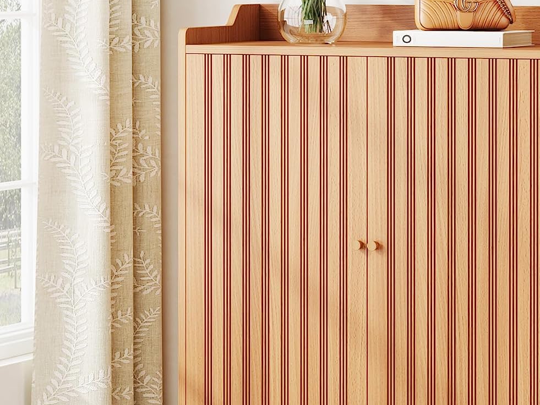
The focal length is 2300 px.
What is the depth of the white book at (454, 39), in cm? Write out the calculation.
Edges: (392, 38), (532, 39)
Real span ~ 30.6 cm
Span in the image = sqrt((532 - 392)**2 + (39 - 38)**2) = 140 px
Distance from the camera = focal length * real span / span in the image = 2300 * 30.6 / 140 = 502.7 cm
